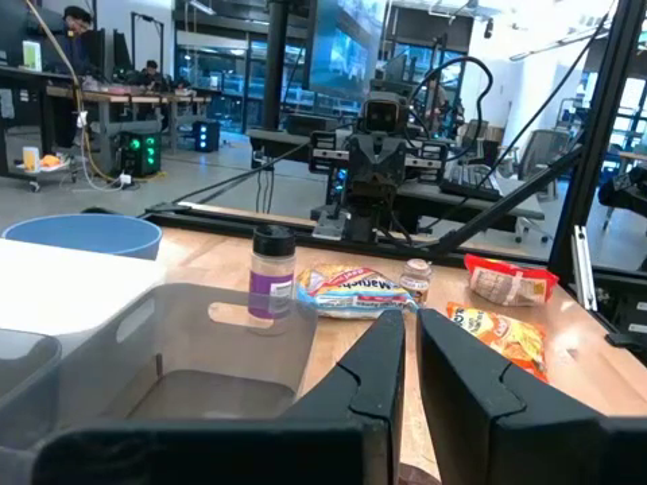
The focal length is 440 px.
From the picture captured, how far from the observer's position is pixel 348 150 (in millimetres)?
592

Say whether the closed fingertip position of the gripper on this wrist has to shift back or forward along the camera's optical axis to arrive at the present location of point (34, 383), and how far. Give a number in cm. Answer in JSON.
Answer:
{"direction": "forward", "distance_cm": 13.9}

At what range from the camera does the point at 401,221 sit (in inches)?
42.12

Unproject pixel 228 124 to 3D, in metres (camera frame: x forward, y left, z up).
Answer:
(4.923, 1.030, 1.294)

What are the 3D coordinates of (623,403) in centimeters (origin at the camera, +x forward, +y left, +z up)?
(40.5, -29.9, -16.1)

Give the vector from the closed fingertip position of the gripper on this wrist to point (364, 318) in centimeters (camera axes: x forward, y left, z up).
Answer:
(40.6, -2.9, -7.0)

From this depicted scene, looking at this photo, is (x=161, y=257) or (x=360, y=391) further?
(x=161, y=257)

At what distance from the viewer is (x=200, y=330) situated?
0.39 m

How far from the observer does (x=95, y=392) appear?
304 millimetres

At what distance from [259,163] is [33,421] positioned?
1117 millimetres

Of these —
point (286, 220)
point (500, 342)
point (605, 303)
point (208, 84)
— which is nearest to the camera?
point (500, 342)

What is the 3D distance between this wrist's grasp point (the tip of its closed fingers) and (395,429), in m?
0.04

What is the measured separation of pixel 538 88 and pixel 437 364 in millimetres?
5176

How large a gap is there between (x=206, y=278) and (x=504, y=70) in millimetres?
4780

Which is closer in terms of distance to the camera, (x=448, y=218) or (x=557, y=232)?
(x=557, y=232)

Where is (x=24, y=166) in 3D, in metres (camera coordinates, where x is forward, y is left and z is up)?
(3.841, 2.459, 0.629)

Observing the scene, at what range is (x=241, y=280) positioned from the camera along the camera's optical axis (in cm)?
59.8

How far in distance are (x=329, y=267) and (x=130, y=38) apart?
4.88m

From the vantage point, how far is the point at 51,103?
410.9 centimetres

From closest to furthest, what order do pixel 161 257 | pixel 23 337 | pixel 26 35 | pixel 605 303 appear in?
1. pixel 23 337
2. pixel 161 257
3. pixel 605 303
4. pixel 26 35

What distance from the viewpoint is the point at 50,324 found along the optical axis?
0.982 ft

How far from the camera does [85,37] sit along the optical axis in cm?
418.7

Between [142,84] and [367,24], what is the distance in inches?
152.72

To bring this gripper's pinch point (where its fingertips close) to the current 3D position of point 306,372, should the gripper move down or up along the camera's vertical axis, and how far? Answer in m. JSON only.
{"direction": "down", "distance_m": 0.093}

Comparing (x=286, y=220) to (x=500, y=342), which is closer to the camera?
(x=500, y=342)

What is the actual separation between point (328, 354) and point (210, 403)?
5.09 inches

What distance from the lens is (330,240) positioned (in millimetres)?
758
